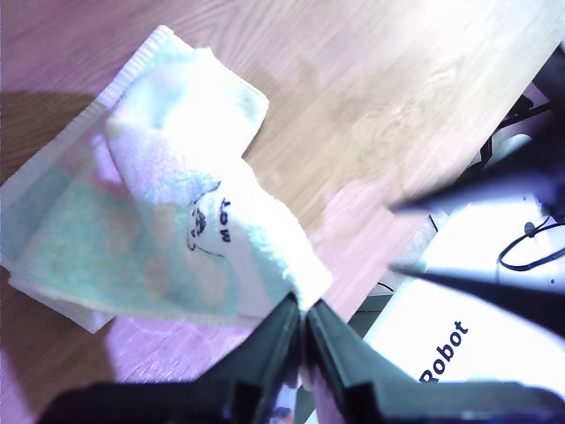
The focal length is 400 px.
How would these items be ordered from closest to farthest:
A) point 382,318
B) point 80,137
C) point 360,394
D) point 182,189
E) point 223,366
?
point 360,394 → point 223,366 → point 182,189 → point 80,137 → point 382,318

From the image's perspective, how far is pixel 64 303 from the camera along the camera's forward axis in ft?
0.96

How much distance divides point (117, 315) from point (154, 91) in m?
0.18

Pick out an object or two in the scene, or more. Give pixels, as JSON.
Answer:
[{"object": "cloth", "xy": [169, 212]}]

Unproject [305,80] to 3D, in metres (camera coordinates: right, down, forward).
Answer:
(0.016, -0.136, 0.401)

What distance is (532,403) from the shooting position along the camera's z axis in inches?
2.07

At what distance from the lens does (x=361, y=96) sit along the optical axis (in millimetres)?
423

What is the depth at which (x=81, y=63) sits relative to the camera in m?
0.33

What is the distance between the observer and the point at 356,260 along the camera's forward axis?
396mm

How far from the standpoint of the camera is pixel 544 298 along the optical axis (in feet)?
0.43

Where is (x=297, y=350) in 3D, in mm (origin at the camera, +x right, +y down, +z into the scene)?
(3, 39, 118)

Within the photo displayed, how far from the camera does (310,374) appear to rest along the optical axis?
11.7 centimetres

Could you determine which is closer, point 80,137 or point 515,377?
point 80,137

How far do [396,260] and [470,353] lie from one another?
12.5 cm

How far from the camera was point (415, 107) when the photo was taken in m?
0.45

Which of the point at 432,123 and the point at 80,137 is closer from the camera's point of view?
the point at 80,137

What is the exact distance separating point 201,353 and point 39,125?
220mm
